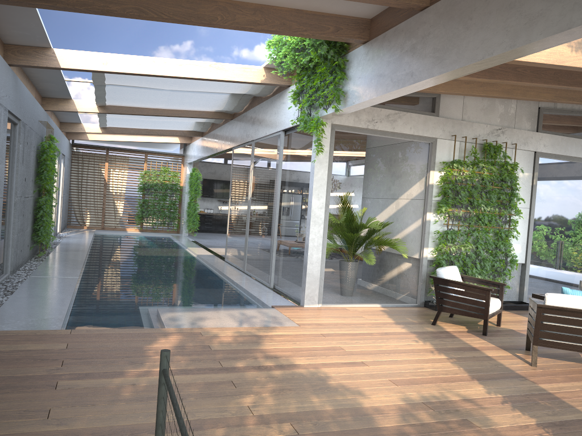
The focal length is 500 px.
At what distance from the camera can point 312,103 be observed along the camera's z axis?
7052mm

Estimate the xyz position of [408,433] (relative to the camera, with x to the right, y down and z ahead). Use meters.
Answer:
(0.78, 1.43, 3.33)

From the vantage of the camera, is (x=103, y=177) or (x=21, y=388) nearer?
(x=21, y=388)

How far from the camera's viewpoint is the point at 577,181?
29.3 feet

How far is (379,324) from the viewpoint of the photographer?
6464 millimetres

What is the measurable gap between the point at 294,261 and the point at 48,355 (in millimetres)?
4238

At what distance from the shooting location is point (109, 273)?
939 centimetres

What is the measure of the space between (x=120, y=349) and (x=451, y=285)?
4117 millimetres

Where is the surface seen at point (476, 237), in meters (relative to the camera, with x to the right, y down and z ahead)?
(2.95, 0.31, 8.05)

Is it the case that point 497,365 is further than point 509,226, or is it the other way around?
point 509,226

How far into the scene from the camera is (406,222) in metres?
7.78

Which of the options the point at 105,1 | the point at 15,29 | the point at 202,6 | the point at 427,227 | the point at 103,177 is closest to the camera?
the point at 105,1

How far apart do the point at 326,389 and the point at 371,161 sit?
4240 millimetres

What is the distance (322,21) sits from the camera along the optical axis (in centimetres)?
566

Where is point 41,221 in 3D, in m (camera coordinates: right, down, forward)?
(-4.86, 0.06, 9.81)

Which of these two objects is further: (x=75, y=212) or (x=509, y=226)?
(x=75, y=212)

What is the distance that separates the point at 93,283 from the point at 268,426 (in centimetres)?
597

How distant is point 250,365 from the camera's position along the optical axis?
4.48 meters

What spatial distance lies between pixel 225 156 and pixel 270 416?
1846cm

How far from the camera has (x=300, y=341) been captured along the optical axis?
5383 millimetres

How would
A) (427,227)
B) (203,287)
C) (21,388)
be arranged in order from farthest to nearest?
(203,287)
(427,227)
(21,388)

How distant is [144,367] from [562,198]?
7.73 meters

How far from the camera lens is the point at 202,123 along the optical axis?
14.7m
